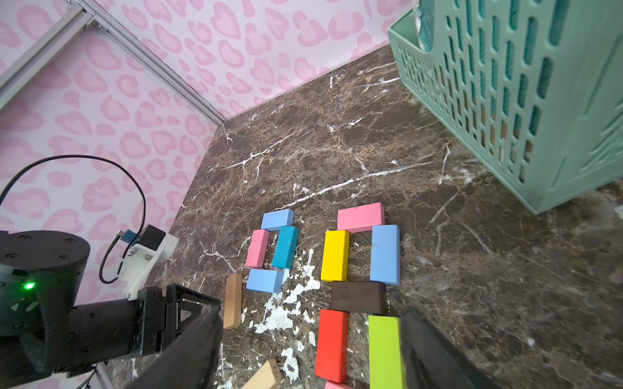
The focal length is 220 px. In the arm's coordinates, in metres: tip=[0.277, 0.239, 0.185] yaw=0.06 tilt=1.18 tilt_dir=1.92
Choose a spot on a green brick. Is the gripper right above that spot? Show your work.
Green brick: at (384, 350)
Spot straight below the gripper: (412, 345)
Error right in the picture: about -0.023 m
Error up in the picture: about -0.004 m
Picture right, in the arm's axes = (cos(yaw), sin(yaw)) = (cos(0.06), sin(0.06)) = (0.998, 0.060)
Picture up, in the arm's axes = (-sin(yaw), cos(yaw)) = (-0.060, 0.998)
Move = error right * picture right + error up * picture up = -0.023 * (0.998, 0.060) + (-0.004) * (-0.060, 0.998) = (-0.023, -0.005) m
Target = tip + move = (0.277, 0.239) + (-0.023, -0.005) = (0.254, 0.234) m
Distance to move = sqrt((-0.023)^2 + (-0.005)^2) = 0.024 m
Lined up (within 0.02 m)? 0.024 >= 0.02, so no
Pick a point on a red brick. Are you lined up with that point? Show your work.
Red brick: at (332, 343)
Spot straight below the gripper: (412, 345)
Error right in the picture: about -0.079 m
Error up in the picture: about 0.003 m
Picture right, in the arm's axes = (cos(yaw), sin(yaw)) = (cos(0.06), sin(0.06)) = (0.998, 0.060)
Picture up, in the arm's axes = (-sin(yaw), cos(yaw)) = (-0.060, 0.998)
Move = error right * picture right + error up * picture up = -0.079 * (0.998, 0.060) + 0.003 * (-0.060, 0.998) = (-0.079, -0.002) m
Target = tip + move = (0.277, 0.239) + (-0.079, -0.002) = (0.198, 0.237) m
Distance to move = sqrt((-0.079)^2 + (-0.002)^2) = 0.079 m
Lined up (within 0.02 m)? 0.079 >= 0.02, so no
